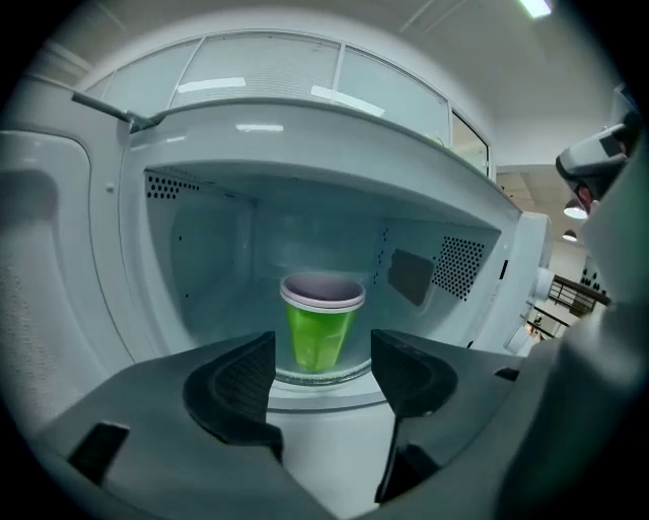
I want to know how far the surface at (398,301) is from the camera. It's about 25.7 centimetres away.
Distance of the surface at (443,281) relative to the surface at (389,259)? Looks like 14.2 centimetres.
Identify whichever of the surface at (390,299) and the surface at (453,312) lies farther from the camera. That's the surface at (390,299).
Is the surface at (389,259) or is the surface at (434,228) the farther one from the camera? It would be the surface at (389,259).
